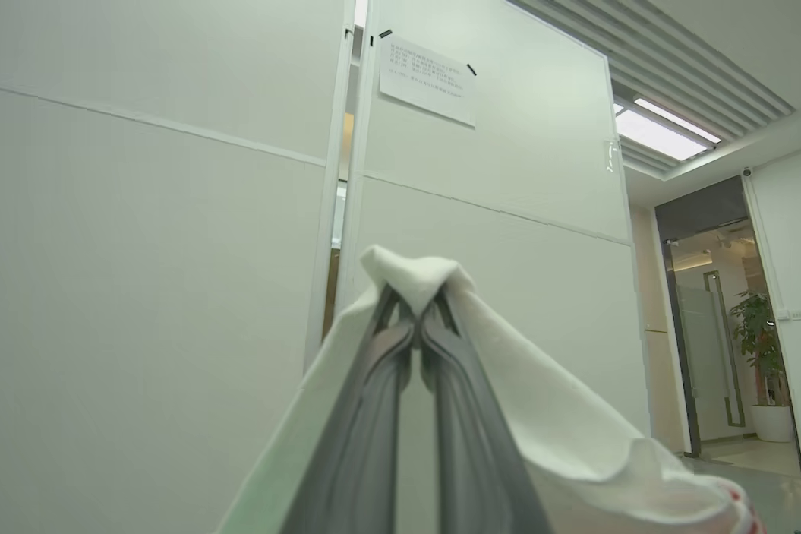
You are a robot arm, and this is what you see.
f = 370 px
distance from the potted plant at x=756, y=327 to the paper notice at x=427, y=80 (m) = 4.317
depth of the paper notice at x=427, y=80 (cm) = 102.3
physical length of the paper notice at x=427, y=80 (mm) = 296
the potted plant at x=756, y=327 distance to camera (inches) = 136.4
